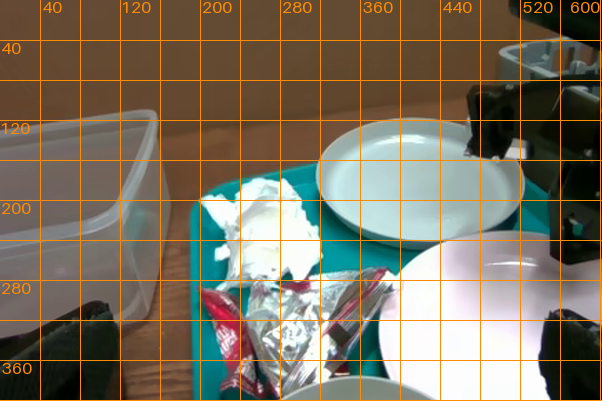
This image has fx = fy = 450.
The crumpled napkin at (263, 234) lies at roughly 13 inches from the camera.
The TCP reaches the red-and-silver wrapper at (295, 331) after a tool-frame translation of 1 inch to the left, 5 inches down and 5 inches forward.
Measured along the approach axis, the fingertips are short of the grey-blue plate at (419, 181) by 13 inches.
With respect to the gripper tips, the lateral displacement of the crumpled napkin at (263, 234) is 2 inches to the left.
